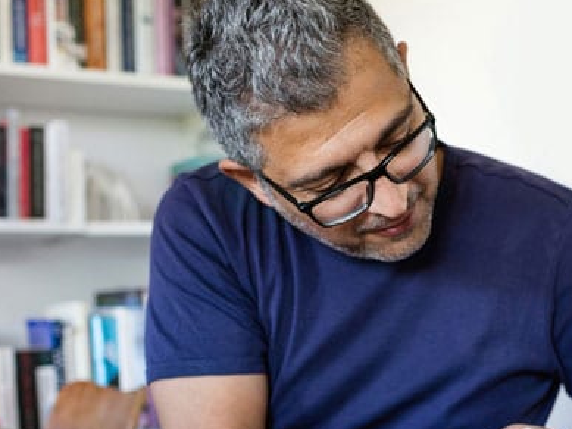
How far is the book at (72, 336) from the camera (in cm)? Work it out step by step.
Opposite edges: (67, 301), (69, 381)
Real size ≈ 22.8 cm
Size in the image = sqrt((69 - 67)^2 + (381 - 301)^2) = 80 px
Focal length ≈ 1060 px
Depth = focal length * real size / size in the image = 1060 * 22.8 / 80 = 302.1 cm
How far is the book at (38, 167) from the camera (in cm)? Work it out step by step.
Opposite edges: (37, 126), (38, 218)
Real size ≈ 25.4 cm
Size in the image = sqrt((38 - 37)^2 + (218 - 126)^2) = 92 px
Depth = focal length * real size / size in the image = 1060 * 25.4 / 92 = 292.7 cm
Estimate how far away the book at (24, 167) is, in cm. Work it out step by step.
Opposite edges: (24, 126), (24, 219)
Real size ≈ 25.3 cm
Size in the image = 219 - 126 = 93 px
Depth = focal length * real size / size in the image = 1060 * 25.3 / 93 = 288.4 cm
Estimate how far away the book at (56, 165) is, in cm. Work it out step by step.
Opposite edges: (56, 120), (56, 223)
Real size ≈ 28.4 cm
Size in the image = 223 - 120 = 103 px
Depth = focal length * real size / size in the image = 1060 * 28.4 / 103 = 292.3 cm
